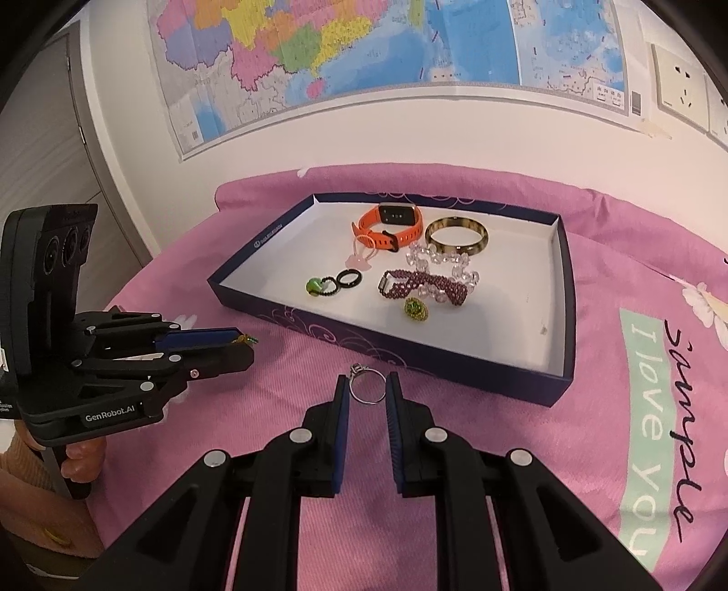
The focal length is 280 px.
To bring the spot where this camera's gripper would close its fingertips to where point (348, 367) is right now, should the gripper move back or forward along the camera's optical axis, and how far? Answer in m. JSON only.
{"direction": "forward", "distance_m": 0.052}

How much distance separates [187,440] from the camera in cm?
15.6

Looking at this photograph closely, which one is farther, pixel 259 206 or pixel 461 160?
pixel 259 206

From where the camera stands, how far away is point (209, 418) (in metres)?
0.17

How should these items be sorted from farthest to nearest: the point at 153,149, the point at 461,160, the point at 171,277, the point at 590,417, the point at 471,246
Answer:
the point at 153,149, the point at 171,277, the point at 461,160, the point at 471,246, the point at 590,417

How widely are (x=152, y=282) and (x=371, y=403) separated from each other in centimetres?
40.5

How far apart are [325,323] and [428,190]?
0.808 feet

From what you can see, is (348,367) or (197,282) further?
(197,282)

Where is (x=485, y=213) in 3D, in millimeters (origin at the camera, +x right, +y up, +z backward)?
(121, 102, -250)

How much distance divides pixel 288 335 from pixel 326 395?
0.213 ft

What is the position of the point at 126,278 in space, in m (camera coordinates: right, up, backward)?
(-1.197, 0.180, -1.010)

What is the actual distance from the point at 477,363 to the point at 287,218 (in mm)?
275

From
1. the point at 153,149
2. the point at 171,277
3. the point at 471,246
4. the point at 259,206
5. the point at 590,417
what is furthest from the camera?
the point at 153,149

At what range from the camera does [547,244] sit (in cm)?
22.6

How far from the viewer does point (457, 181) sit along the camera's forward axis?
302 mm

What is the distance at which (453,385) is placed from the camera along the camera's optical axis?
0.516 ft

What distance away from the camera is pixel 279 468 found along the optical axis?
0.212 feet

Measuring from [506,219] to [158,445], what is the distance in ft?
1.21

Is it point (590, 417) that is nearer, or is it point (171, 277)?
point (590, 417)

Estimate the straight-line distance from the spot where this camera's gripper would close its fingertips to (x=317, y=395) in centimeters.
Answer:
5.4

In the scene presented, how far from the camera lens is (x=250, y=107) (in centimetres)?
37.0

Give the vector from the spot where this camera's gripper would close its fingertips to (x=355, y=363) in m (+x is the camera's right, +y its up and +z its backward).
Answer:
(-0.008, 0.004, -0.053)

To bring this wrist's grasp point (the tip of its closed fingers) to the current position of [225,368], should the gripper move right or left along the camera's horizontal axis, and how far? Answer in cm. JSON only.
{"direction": "left", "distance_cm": 8.3}

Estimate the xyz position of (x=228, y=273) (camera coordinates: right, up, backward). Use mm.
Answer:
(-139, 41, -258)

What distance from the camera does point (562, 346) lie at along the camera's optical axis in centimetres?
14.0

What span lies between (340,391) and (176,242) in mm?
506

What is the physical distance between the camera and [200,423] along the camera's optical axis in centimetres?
16.6
